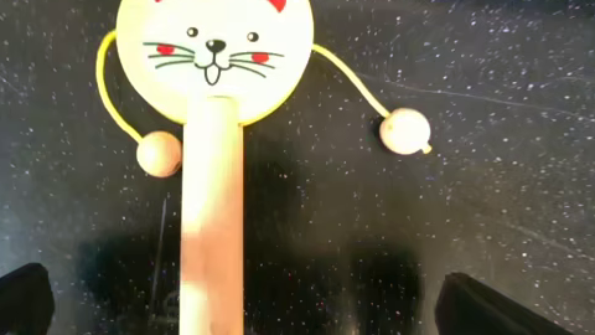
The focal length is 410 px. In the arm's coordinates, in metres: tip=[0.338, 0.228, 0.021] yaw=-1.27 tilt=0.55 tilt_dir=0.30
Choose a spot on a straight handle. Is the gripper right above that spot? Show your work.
Straight handle: pixel (211, 232)
Going straight down, the gripper lands at: (246, 293)
Offset right in the picture ≈ -0.008 m
Offset up in the picture ≈ 0.015 m
Picture right, in the arm's axes = (cos(yaw), sin(yaw)) = (cos(-1.27), sin(-1.27)) = (0.296, -0.955)
Picture up, in the arm's axes = (-sin(yaw), cos(yaw)) = (0.955, 0.296)
Move = offset right × picture right + offset up × picture up = -0.008 × (0.296, -0.955) + 0.015 × (0.955, 0.296) = (0.012, 0.012) m
New position = tip + move = (0.338, 0.228) + (0.012, 0.012) = (0.350, 0.240) m
Distance to move = √(0.012² + 0.012²) = 0.017 m
Lined up (within 0.02 m)? 0.017 < 0.02, so yes
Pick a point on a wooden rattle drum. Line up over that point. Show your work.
Wooden rattle drum: pixel (216, 35)
Going straight down, the gripper lands at: (246, 293)
Offset right in the picture ≈ -0.009 m
Offset up in the picture ≈ 0.063 m
Picture right, in the arm's axes = (cos(yaw), sin(yaw)) = (cos(-1.27), sin(-1.27)) = (0.296, -0.955)
Picture up, in the arm's axes = (-sin(yaw), cos(yaw)) = (0.955, 0.296)
Move = offset right × picture right + offset up × picture up = -0.009 × (0.296, -0.955) + 0.063 × (0.955, 0.296) = (0.058, 0.027) m
New position = tip + move = (0.338, 0.228) + (0.058, 0.027) = (0.396, 0.255) m
Distance to move = √(0.058² + 0.027²) = 0.064 m
Lined up before moving (within 0.02 m)? 0.064 ≥ 0.02, so no
